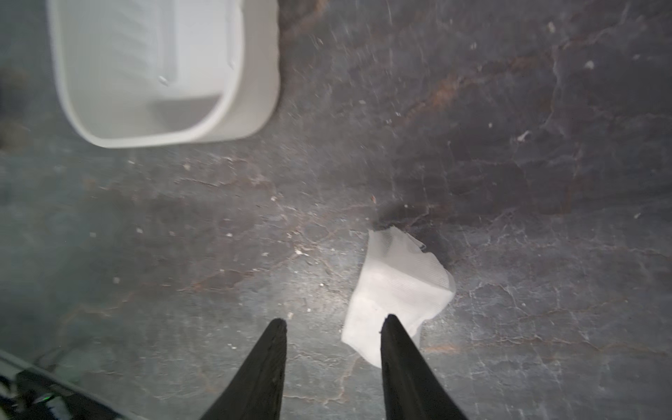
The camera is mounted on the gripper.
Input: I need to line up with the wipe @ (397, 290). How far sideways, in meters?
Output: right 0.039 meters
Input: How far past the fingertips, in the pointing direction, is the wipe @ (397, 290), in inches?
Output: 1.7 inches
